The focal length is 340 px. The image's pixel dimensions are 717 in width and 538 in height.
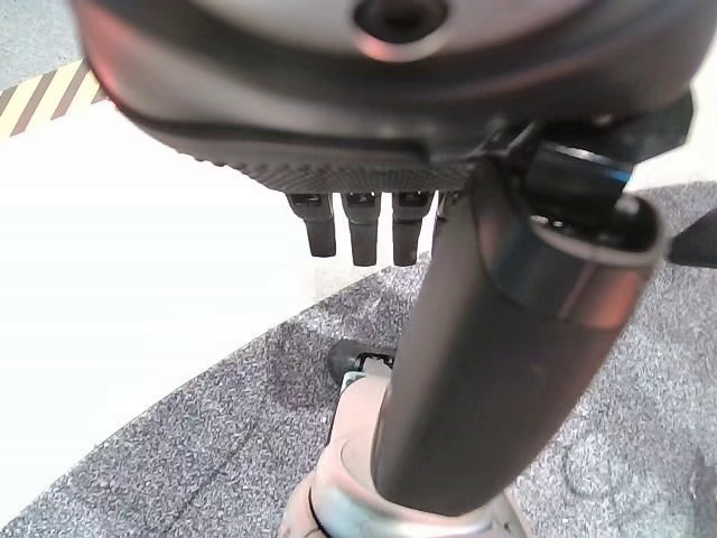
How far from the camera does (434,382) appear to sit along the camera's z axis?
7.6cm

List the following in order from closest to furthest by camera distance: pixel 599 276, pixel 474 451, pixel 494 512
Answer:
pixel 599 276 < pixel 474 451 < pixel 494 512

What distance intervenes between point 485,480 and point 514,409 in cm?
3.0

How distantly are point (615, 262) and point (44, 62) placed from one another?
79.9 cm

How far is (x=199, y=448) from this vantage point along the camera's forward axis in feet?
1.469

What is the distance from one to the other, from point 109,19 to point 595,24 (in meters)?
0.061

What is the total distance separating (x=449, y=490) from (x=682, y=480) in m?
0.658

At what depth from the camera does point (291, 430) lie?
0.463 m

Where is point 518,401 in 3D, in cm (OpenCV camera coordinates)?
(2.9, 2.5, 7.0)

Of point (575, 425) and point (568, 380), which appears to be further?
point (575, 425)

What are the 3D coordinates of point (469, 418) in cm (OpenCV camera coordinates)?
(2.1, 3.1, 7.6)

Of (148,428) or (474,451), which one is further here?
(148,428)

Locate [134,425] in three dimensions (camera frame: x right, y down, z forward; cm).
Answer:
(-31.5, 18.8, 44.3)

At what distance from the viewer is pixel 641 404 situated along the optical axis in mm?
516

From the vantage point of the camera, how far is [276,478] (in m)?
0.453

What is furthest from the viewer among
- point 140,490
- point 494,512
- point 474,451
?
point 140,490

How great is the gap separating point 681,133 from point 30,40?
0.835 metres

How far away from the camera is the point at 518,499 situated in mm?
476

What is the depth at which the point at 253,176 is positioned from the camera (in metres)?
0.079

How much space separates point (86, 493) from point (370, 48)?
608 mm

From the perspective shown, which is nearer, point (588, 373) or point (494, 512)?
point (588, 373)

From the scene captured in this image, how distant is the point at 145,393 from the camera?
454mm

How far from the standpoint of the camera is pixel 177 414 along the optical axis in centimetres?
45.0
